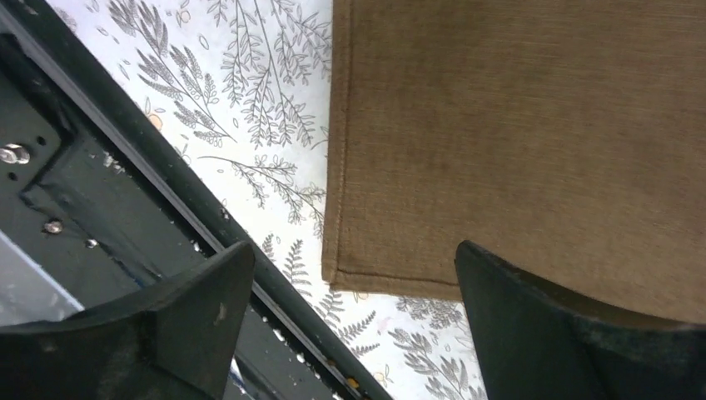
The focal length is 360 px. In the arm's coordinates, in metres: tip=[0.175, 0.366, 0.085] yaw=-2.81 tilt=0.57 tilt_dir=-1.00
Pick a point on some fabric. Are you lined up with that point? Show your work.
Fabric: pixel (518, 116)
Where the gripper would land: (374, 196)
Error right in the image: about 0.076 m
Error up in the image: about 0.049 m
Image right, in the arm's axes = (cos(yaw), sin(yaw)) = (cos(-2.81), sin(-2.81)) = (-0.946, -0.326)
Image up, in the arm's axes = (-sin(yaw), cos(yaw)) = (0.326, -0.946)
Move = error right * image right + error up * image up = 0.076 * (-0.946, -0.326) + 0.049 * (0.326, -0.946) = (-0.056, -0.071) m
Target = tip + move = (0.175, 0.366) + (-0.056, -0.071) = (0.119, 0.295) m
Distance to move = sqrt((-0.056)^2 + (-0.071)^2) = 0.090 m
Lined up (within 0.02 m)? 0.090 >= 0.02, so no
